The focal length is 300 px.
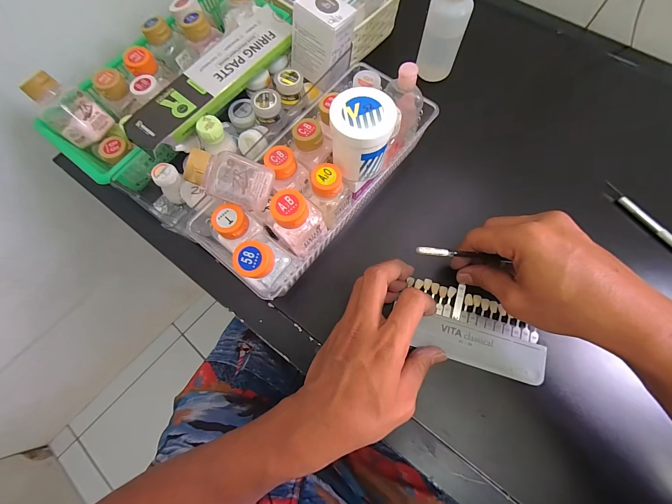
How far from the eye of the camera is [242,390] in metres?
0.424

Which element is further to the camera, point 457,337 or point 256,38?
point 256,38

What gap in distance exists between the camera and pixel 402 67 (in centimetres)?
28.4

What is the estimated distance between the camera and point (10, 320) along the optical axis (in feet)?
1.657

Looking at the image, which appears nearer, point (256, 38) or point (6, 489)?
point (256, 38)

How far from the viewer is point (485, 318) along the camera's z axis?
0.996 ft

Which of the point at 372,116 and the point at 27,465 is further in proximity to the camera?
the point at 27,465

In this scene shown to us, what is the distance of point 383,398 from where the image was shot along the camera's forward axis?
9.14 inches

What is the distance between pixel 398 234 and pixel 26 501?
1106 millimetres

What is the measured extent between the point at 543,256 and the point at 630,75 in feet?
1.331

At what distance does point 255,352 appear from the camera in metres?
0.460

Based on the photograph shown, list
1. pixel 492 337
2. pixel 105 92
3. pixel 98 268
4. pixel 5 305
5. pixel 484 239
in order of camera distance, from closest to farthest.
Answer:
pixel 484 239
pixel 492 337
pixel 105 92
pixel 5 305
pixel 98 268

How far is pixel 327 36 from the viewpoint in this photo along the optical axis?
309mm

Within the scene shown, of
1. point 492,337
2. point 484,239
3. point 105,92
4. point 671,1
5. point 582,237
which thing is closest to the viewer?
point 582,237

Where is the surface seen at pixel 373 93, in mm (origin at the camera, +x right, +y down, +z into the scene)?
(31, -134, 255)

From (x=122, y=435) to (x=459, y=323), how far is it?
106.4cm

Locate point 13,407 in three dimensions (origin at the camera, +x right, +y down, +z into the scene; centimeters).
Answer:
(-67.9, 32.8, 63.1)

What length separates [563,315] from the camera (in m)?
0.215

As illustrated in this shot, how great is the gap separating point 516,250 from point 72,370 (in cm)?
93.9

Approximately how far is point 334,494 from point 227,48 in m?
0.515

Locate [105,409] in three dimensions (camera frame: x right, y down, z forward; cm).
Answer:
(-64.6, 44.0, 83.9)

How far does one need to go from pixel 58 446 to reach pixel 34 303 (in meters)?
0.548

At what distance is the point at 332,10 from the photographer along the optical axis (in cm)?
30.6
